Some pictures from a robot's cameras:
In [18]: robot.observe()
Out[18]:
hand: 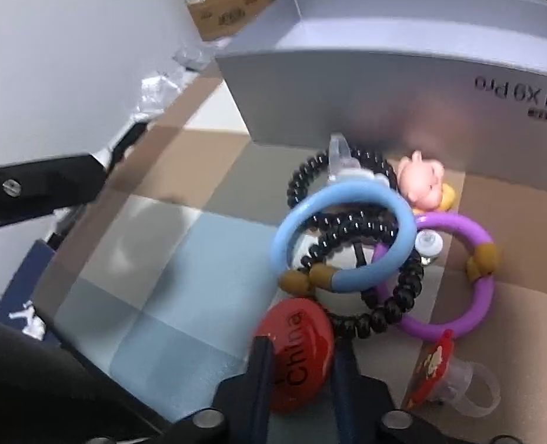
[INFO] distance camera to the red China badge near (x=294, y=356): 10.6 cm.
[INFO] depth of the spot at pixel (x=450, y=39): 19.0 cm.
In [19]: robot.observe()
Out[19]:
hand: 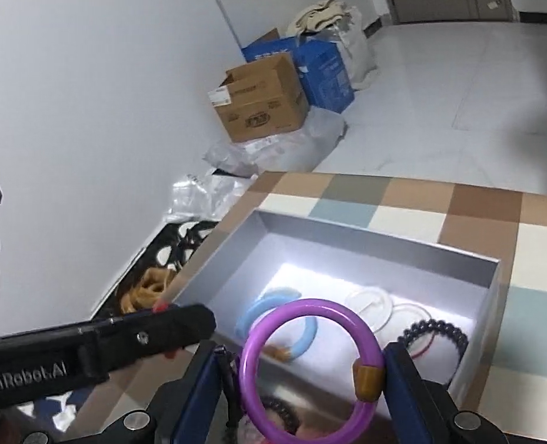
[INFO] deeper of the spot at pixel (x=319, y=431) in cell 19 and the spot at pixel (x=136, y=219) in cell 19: The spot at pixel (x=136, y=219) in cell 19.
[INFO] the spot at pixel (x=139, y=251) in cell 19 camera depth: 106.7 cm.
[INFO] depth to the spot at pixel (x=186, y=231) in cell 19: 106.2 cm.
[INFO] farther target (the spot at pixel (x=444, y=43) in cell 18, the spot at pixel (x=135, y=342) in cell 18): The spot at pixel (x=444, y=43) in cell 18.
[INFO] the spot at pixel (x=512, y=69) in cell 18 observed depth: 10.5 cm.
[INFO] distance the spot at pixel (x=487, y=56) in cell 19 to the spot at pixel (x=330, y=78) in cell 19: 80.0 cm.
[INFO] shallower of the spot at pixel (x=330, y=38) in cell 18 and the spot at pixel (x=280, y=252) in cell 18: The spot at pixel (x=280, y=252) in cell 18.
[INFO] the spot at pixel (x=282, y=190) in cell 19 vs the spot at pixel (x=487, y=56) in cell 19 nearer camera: The spot at pixel (x=282, y=190) in cell 19.
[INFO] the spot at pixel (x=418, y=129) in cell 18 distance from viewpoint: 14.8 cm.
